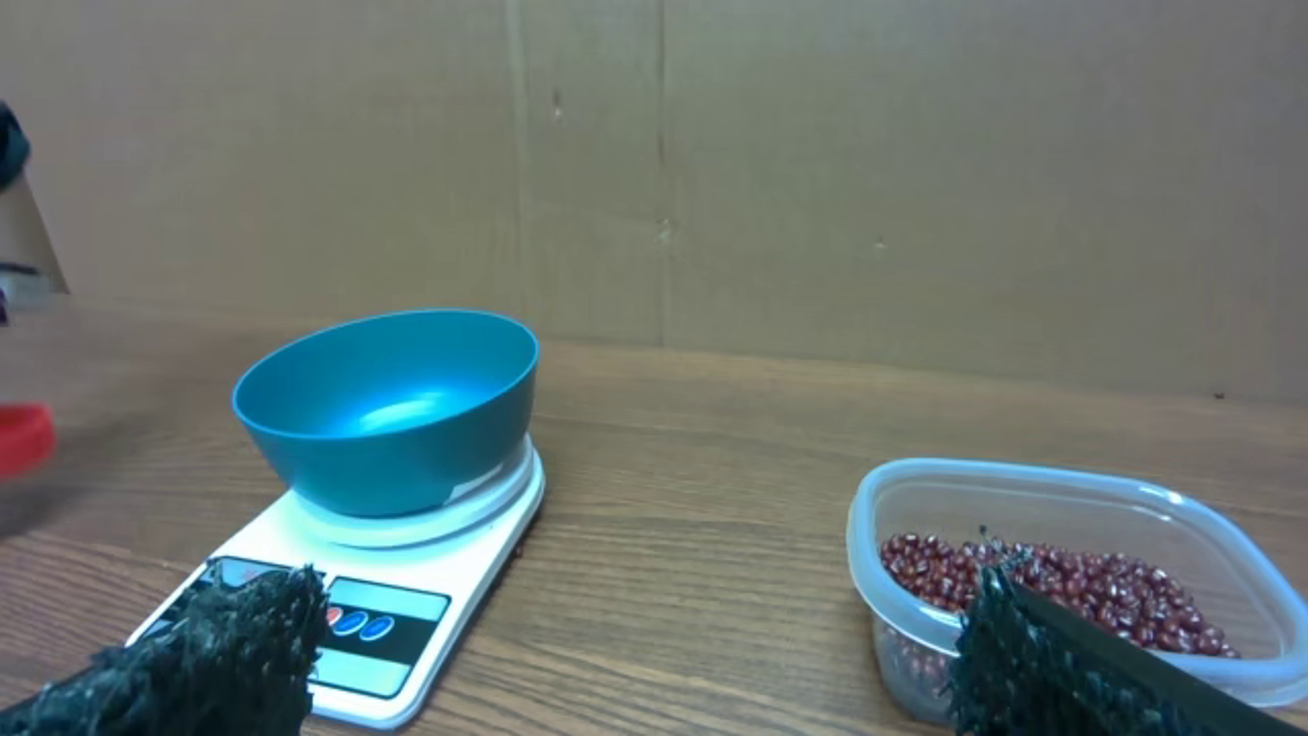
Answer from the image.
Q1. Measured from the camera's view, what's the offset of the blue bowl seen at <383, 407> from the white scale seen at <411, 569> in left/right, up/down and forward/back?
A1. Left 5.9 cm; up 7.6 cm; forward 11.0 cm.

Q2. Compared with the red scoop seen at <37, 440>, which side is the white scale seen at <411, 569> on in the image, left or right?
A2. Right.

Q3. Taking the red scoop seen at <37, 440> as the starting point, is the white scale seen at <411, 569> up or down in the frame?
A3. Down.

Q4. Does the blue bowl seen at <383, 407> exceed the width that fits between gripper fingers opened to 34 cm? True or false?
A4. False.

